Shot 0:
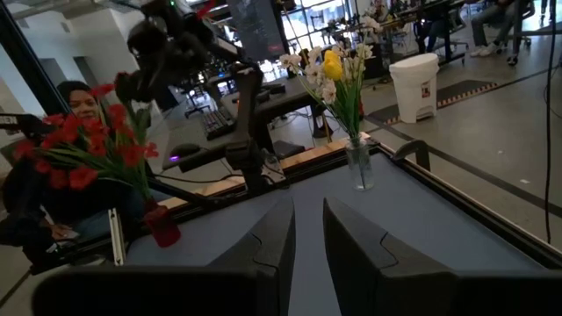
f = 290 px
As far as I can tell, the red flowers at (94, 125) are fifty-eight centimetres from the camera.
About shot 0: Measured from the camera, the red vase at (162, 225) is sixty-nine centimetres away.
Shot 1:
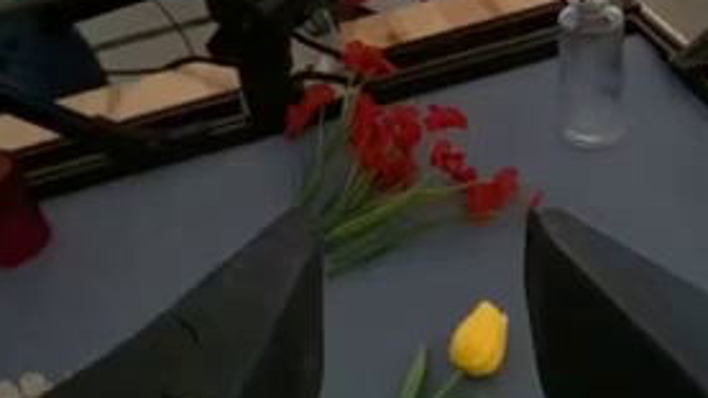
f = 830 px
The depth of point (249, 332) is seven centimetres.
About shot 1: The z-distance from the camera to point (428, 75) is eighty-two centimetres.
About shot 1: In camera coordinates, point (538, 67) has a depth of eighty-one centimetres.
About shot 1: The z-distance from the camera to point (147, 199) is seventy-six centimetres.
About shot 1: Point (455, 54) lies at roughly eighty-four centimetres from the camera.
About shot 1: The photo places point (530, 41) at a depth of eighty-three centimetres.
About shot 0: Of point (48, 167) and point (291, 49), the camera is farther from point (291, 49).
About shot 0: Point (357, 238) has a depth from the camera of seven centimetres.
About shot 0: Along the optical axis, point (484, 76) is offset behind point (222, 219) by two hundred ninety-three centimetres.
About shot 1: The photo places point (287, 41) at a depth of seventy-six centimetres.
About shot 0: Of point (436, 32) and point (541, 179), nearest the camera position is point (541, 179).
